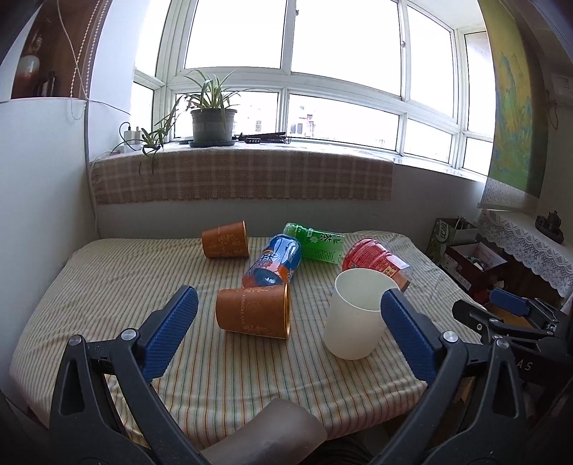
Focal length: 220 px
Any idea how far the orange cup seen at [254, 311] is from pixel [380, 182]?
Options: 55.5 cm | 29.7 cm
55.5 cm
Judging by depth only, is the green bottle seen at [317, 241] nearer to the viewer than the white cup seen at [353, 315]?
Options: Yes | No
No
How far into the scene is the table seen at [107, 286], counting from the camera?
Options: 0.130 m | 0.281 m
0.281 m
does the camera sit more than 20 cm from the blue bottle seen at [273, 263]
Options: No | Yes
Yes
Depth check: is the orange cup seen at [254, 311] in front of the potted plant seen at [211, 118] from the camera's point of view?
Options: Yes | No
Yes
